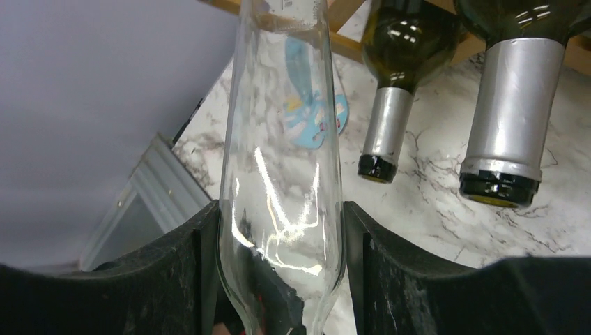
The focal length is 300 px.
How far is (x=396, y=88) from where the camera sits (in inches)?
8.91

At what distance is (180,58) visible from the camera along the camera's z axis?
449mm

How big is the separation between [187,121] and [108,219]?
0.219 m

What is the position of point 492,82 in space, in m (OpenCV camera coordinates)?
(0.085, -0.038, 0.130)

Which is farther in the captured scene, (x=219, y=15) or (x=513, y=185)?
(x=219, y=15)

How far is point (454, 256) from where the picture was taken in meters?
0.261

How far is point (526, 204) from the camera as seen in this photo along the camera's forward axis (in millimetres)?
122

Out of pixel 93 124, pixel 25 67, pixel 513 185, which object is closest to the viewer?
pixel 513 185

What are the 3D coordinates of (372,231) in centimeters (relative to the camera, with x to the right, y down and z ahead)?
(2.5, 2.1, 10.1)

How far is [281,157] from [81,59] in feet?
1.231

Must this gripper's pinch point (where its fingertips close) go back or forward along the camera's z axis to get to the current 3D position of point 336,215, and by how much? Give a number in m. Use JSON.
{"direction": "back", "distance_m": 0.024}

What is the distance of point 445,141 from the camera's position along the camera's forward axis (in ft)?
0.936

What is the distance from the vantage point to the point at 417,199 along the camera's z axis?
0.287 metres

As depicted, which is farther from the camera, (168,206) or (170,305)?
(168,206)

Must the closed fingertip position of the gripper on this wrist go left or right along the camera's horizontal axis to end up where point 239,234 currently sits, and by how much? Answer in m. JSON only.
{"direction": "left", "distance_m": 0.018}

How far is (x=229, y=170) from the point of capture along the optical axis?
13.3 cm

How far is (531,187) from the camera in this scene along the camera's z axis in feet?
0.393

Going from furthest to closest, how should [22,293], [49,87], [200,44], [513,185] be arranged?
[200,44]
[49,87]
[513,185]
[22,293]

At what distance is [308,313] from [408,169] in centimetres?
21.8

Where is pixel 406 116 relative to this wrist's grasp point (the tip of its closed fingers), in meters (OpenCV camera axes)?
(0.088, -0.059, 0.079)

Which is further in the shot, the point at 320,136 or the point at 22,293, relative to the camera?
the point at 320,136

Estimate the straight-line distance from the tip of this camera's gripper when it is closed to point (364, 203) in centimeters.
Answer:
17.8

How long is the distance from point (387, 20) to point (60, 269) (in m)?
0.629

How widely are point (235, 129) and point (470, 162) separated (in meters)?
0.104

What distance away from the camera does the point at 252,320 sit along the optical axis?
4.58 inches

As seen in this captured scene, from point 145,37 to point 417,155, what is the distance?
0.375 meters

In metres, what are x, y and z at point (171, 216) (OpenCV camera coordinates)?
(-0.185, 0.069, 0.446)
